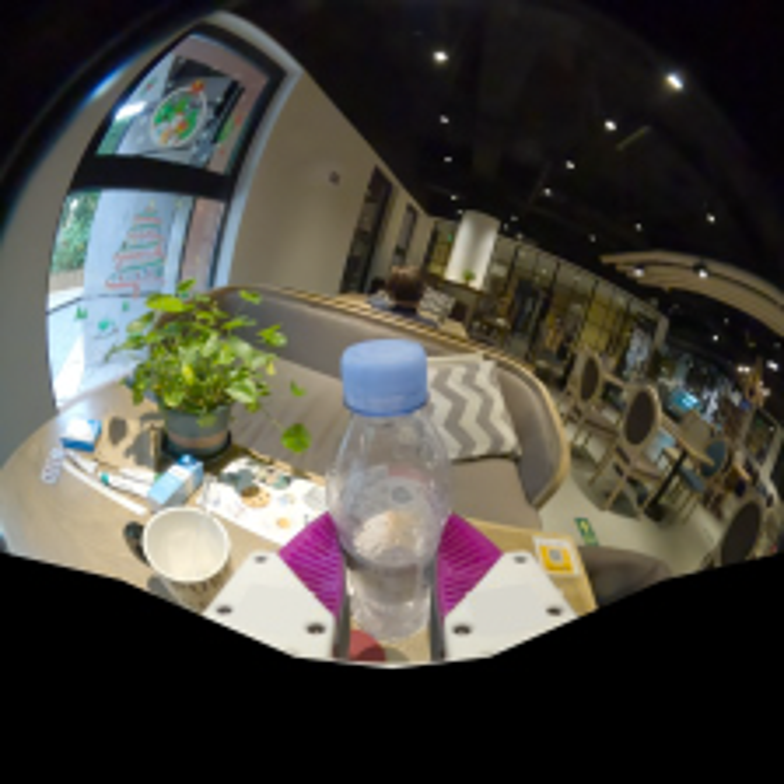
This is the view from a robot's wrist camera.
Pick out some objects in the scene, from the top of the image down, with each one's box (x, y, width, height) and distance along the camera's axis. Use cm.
green potted plant: [108, 280, 204, 178]; 36.7 cm
gray sofa: [214, 287, 356, 241]; 142.2 cm
wooden chair: [574, 354, 46, 94]; 238.0 cm
chevron pillow: [427, 360, 95, 102]; 114.0 cm
wooden chair: [588, 385, 77, 133]; 171.2 cm
blue and white box: [147, 455, 56, 53]; 34.4 cm
white cup: [126, 508, 105, 104]; 23.5 cm
yellow and white card: [532, 539, 49, 39]; 46.8 cm

